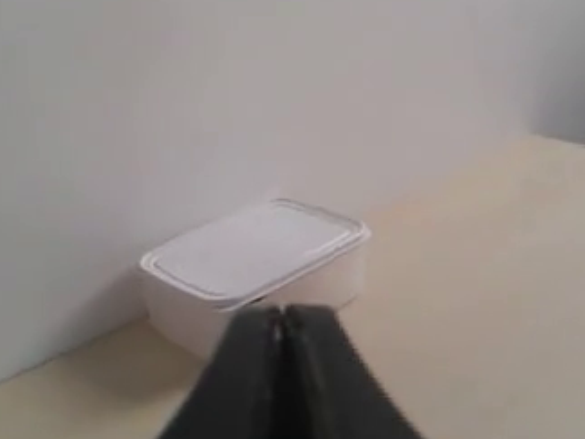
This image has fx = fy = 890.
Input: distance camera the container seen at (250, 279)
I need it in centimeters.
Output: About 72.2 cm.
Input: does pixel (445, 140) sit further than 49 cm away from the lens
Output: Yes.
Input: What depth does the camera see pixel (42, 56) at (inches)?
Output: About 26.0 in.
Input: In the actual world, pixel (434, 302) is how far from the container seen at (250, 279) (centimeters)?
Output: About 17.0 cm.
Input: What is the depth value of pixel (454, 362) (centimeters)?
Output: About 69.9 cm.
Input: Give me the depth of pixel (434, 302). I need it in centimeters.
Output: About 78.2 cm.
